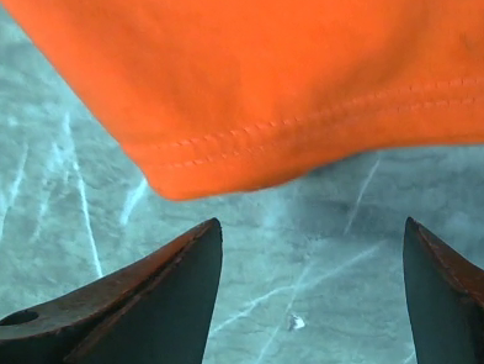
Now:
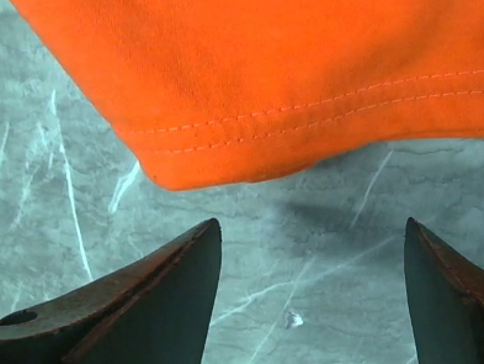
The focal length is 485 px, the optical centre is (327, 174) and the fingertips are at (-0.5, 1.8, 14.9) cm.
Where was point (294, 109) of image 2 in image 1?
[284, 124]
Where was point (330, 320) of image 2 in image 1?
[330, 321]
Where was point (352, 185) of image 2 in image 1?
[345, 193]
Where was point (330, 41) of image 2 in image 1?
[316, 59]
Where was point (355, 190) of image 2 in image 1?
[347, 197]
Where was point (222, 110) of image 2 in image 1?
[217, 126]
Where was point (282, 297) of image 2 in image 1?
[284, 301]
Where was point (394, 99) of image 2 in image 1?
[378, 111]
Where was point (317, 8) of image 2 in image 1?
[301, 29]
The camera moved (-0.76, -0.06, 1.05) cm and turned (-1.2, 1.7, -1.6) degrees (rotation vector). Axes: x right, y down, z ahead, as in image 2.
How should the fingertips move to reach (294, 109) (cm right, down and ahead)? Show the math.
In image 1: (284, 124)
Lens distortion: small
Corrected for the turn = (284, 124) rotated by (1.2, -1.7, 1.6) degrees = (271, 112)
Disparity in x = 271 − 294 = -23 px
Pixels from centre = 271 − 327 = -56 px
Depth = (focal length × move right − pixels from centre × move ahead) / disparity = (485 × (-0.76) − (-56) × 1.05) / (-23) = (-368.6 − (-58.8)) / (-23) = -309.8 / (-23) = 13.5 cm
Right of the camera = (x − centre x) × depth / focal length = (294 − 327) × 13.5 / 485 = -0.9 cm
Down from the camera = (y − centre y) × depth / focal length = (109 − 174) × 13.5 / 485 = -1.8 cm
From the fingertips = (right, down, depth) − fingertips = (-0.9, -1.8, 13.5) − (-0.5, 1.8, 14.9) = (-0.4, -3.6, -1.4) cm
Would the fingertips close on that exact spot? no
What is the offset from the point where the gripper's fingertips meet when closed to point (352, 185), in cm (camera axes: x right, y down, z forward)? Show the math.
In image 1: (345, 193)
Lens distortion: small
Corrected for the turn = (345, 193) rotated by (1.2, -1.7, 1.6) degrees = (330, 183)
Disparity in x = 330 − 352 = -22 px
Pixels from centre = 330 − 327 = 3 px
Depth = (focal length × move right − pixels from centre × move ahead) / disparity = (485 × (-0.76) − 3 × 1.05) / (-22) = (-368.6 − 3.15) / (-22) = -371.75 / (-22) = 16.9 cm
Right of the camera = (x − centre x) × depth / focal length = (352 − 327) × 16.9 / 485 = 0.9 cm
Down from the camera = (y − centre y) × depth / focal length = (185 − 174) × 16.9 / 485 = 0.4 cm
From the fingertips = (right, down, depth) − fingertips = (0.9, 0.4, 16.9) − (-0.5, 1.8, 14.9) = (1.4, -1.4, 2.0) cm
Would the fingertips close on that exact spot? no
